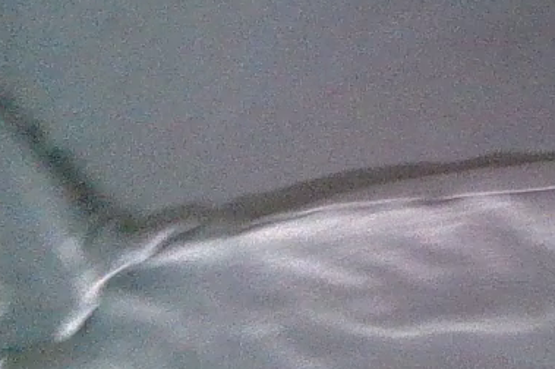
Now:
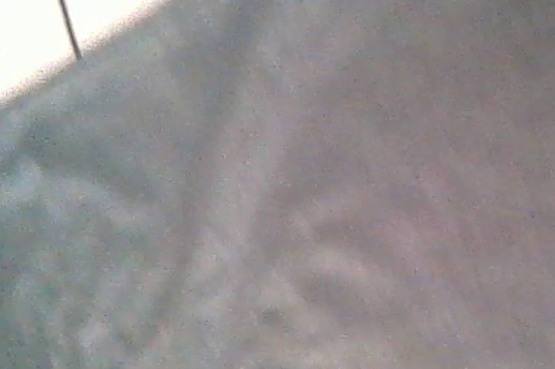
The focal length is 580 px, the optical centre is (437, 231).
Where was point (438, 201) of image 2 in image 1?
out of view
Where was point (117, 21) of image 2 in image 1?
out of view
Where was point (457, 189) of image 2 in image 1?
out of view
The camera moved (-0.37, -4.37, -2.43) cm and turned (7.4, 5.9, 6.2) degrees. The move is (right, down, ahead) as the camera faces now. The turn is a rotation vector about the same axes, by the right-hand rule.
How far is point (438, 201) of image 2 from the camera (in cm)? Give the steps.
Match in image 1: out of view, so can't triangulate
Depth by eye ≈ 20.0 cm
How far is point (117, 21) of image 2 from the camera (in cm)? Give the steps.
Match in image 1: out of view, so can't triangulate
Depth by eye ≈ 25.5 cm
